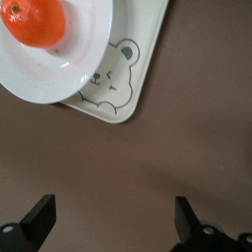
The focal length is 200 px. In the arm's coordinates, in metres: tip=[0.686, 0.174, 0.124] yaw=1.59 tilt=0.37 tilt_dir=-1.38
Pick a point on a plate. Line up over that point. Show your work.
Plate: pixel (34, 84)
Going straight down, the gripper lands at: (155, 153)
Error right in the picture ≈ -0.180 m
Error up in the picture ≈ 0.098 m
Picture right, in the arm's axes = (cos(yaw), sin(yaw)) = (cos(1.59), sin(1.59)) = (-0.019, 1.000)
Picture up, in the arm's axes = (-sin(yaw), cos(yaw)) = (-1.000, -0.019)
Move = error right × picture right + error up × picture up = -0.180 × (-0.019, 1.000) + 0.098 × (-1.000, -0.019) = (-0.095, -0.182) m
New position = tip + move = (0.686, 0.174) + (-0.095, -0.182) = (0.591, -0.008) m
Distance to move = √((-0.095)² + (-0.182)²) = 0.205 m
Lined up already (within 0.02 m)? 0.205 ≥ 0.02, so no
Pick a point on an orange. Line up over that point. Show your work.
Orange: pixel (33, 21)
Going straight down, the gripper lands at: (155, 153)
Error right in the picture ≈ -0.131 m
Error up in the picture ≈ 0.169 m
Picture right, in the arm's axes = (cos(yaw), sin(yaw)) = (cos(1.59), sin(1.59)) = (-0.019, 1.000)
Picture up, in the arm's axes = (-sin(yaw), cos(yaw)) = (-1.000, -0.019)
Move = error right × picture right + error up × picture up = -0.131 × (-0.019, 1.000) + 0.169 × (-1.000, -0.019) = (-0.167, -0.134) m
New position = tip + move = (0.686, 0.174) + (-0.167, -0.134) = (0.519, 0.040) m
Distance to move = √((-0.167)² + (-0.134)²) = 0.214 m
Lined up already (within 0.02 m)? 0.214 ≥ 0.02, so no
